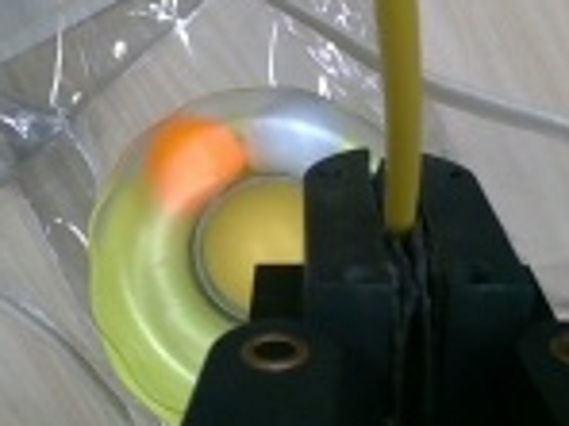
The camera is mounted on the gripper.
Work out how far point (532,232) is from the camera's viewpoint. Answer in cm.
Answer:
45.3
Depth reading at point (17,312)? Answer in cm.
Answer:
40.0
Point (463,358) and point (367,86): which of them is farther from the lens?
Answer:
point (367,86)
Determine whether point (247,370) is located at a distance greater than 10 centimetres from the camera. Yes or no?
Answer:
No.
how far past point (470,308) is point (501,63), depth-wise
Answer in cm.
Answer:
37.2
